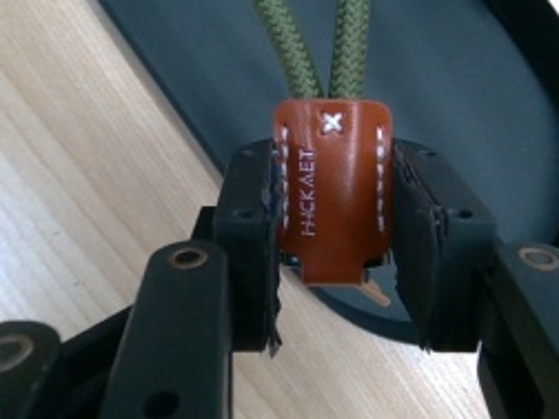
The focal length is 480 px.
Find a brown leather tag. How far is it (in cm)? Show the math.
Pixel: (333, 136)
Edges: (332, 100), (332, 282)
Apparent span = 282 - 100 = 182 px
Real span ≈ 3.1 cm
Depth = focal length * real span / apparent span = 480 * 3.1 / 182 = 8.2 cm
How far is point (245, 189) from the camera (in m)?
0.08
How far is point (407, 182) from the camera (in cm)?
8.1
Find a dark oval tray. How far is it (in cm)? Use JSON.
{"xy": [484, 80], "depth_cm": 22.9}
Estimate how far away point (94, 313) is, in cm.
21.1
